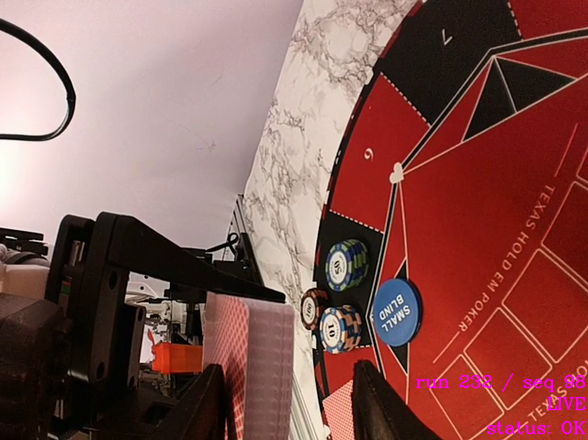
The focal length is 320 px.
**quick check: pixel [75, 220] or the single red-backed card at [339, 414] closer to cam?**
Pixel [75, 220].

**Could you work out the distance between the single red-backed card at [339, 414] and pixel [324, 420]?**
2.9 cm.

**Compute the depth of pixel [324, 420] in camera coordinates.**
26.6 cm.

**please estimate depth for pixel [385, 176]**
24.0 cm.

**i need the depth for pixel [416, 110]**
21.1 cm.

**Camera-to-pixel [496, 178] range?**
14.7 cm.

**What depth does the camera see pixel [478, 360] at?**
14.1 cm.

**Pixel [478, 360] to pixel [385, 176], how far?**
15.1 cm.

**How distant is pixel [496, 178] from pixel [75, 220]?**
20.8 cm.

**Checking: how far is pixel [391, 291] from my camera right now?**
21.4 cm.

